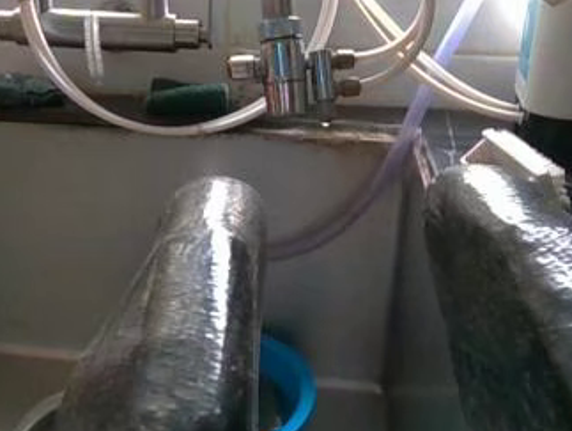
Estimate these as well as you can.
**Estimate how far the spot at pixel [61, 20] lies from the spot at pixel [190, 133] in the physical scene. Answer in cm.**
13.7 cm

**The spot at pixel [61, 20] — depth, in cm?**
52.4 cm

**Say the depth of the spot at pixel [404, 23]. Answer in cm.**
54.2 cm

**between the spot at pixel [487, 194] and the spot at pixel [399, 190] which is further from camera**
The spot at pixel [399, 190]

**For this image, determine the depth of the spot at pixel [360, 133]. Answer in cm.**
52.6 cm

